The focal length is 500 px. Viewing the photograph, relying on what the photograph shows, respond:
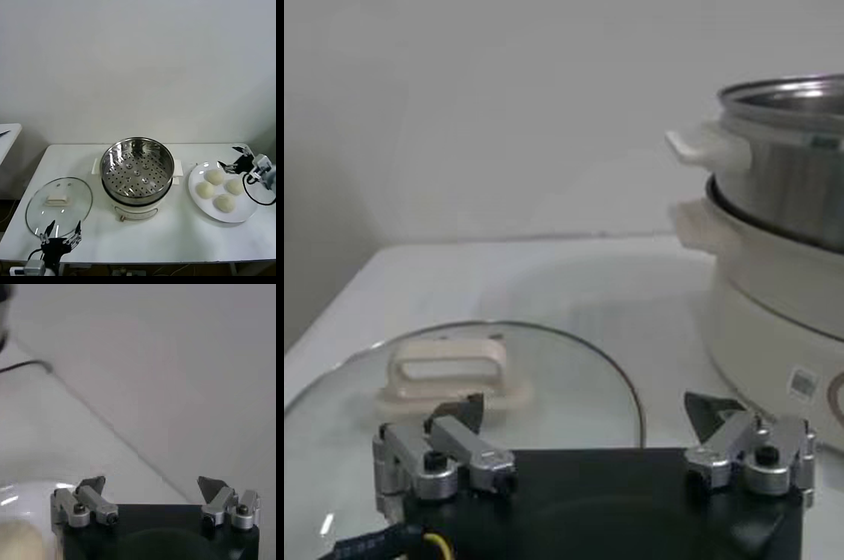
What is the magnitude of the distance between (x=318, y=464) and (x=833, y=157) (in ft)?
1.250

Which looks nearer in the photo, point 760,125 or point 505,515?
point 505,515

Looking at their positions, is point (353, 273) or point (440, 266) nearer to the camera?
point (440, 266)

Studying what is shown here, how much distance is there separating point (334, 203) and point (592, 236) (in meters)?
0.370

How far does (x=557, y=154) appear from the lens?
26.49 inches

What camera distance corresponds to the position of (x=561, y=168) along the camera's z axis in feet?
2.234

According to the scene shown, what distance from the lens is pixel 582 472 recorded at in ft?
0.518

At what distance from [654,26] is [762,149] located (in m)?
0.376

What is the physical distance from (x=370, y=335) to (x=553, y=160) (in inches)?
13.06

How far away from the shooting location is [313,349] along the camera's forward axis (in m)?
0.487

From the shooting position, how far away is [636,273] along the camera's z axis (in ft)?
2.001

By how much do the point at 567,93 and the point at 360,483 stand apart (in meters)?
0.503

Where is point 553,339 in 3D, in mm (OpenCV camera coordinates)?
(-10, 57, 476)

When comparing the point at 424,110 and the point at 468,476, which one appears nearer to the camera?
the point at 468,476

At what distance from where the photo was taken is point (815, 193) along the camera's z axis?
0.278m

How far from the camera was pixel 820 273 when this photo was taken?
292 millimetres

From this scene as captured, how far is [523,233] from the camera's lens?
2.371 ft

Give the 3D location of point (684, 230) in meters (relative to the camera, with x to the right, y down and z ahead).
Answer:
(0.090, -0.037, 0.374)

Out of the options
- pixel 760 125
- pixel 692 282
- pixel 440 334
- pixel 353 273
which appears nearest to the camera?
pixel 760 125

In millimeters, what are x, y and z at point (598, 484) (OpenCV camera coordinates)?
(10, 62, 152)

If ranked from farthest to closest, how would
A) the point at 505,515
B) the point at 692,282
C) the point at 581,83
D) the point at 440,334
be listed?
1. the point at 581,83
2. the point at 692,282
3. the point at 440,334
4. the point at 505,515

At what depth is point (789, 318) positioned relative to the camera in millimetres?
324
